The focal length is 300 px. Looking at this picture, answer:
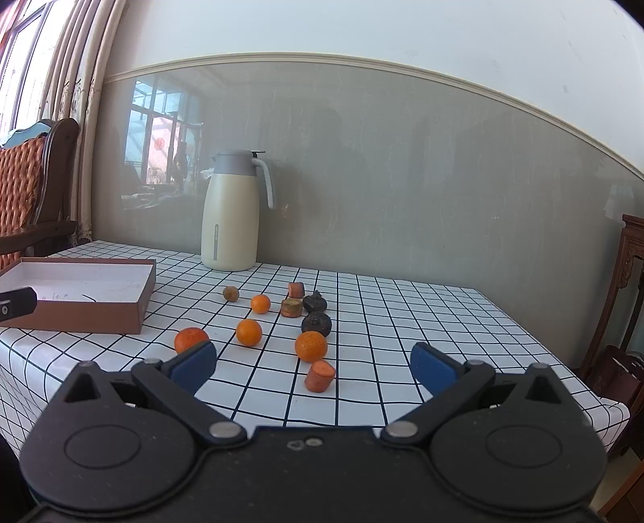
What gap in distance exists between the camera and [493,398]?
76 mm

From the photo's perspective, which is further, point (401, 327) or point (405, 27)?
point (405, 27)

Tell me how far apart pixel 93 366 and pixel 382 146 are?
75.0 cm

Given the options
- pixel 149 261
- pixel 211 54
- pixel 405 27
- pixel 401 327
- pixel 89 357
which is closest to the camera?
pixel 89 357

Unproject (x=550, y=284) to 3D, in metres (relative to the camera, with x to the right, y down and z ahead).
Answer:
(0.750, 0.034, 0.739)

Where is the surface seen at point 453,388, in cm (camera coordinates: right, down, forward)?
(3.8, 3.2, 7.2)

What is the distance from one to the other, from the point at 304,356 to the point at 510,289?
28.35 inches

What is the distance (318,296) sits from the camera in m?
0.507

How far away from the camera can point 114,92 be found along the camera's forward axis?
68.3cm

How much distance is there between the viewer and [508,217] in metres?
0.705

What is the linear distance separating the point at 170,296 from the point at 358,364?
1.122 feet

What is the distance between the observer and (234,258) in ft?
2.129

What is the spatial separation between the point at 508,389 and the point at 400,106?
0.764 metres

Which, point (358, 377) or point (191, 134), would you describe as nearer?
point (358, 377)

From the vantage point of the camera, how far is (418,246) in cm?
74.7

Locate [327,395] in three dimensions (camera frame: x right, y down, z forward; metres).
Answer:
(0.013, 0.127, 0.295)

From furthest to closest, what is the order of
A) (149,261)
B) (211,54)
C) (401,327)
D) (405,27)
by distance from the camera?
(211,54) → (405,27) → (149,261) → (401,327)

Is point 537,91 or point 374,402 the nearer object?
point 374,402

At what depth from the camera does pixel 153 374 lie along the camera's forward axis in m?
0.075

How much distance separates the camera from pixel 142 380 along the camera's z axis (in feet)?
0.231

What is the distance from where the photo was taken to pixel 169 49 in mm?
655

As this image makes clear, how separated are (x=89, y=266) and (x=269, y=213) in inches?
17.98

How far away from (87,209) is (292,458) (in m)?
1.057
